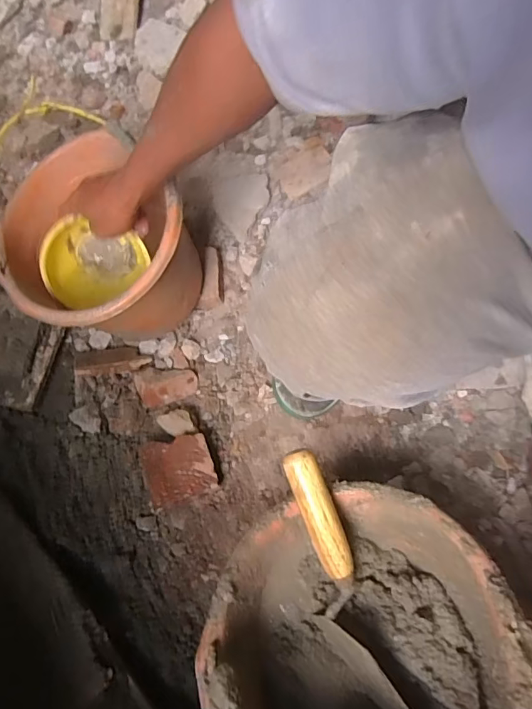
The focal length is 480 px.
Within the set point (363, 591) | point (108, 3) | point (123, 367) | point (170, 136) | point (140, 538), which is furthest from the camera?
point (108, 3)

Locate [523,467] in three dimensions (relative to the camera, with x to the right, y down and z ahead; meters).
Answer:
(0.315, 0.143, 0.628)

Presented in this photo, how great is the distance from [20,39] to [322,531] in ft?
3.399

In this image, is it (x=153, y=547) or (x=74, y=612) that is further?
(x=153, y=547)

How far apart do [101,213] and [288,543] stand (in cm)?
41.1

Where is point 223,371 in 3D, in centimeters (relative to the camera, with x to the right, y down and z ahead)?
(-6.5, 2.7, 69.3)

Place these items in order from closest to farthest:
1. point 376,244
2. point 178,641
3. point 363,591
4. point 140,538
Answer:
point 376,244 → point 363,591 → point 178,641 → point 140,538

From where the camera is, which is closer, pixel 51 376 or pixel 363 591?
pixel 363 591

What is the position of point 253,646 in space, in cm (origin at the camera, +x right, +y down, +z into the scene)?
(-1.4, 28.0, 44.7)

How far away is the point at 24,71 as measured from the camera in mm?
876

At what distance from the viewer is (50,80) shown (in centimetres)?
87.3

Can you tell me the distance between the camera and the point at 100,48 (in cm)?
90.2

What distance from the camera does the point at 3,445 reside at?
616mm

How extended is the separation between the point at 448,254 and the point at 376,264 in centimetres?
4.1

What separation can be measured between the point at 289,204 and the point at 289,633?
606mm

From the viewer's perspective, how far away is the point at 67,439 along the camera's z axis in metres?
0.642

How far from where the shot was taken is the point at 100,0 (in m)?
0.912

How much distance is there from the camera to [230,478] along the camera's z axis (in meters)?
0.628

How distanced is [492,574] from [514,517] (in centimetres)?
25.3

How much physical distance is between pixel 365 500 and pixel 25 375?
0.482 meters

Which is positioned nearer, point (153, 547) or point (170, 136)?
point (170, 136)

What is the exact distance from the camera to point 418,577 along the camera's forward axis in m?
0.474

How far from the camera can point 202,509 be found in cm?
61.6
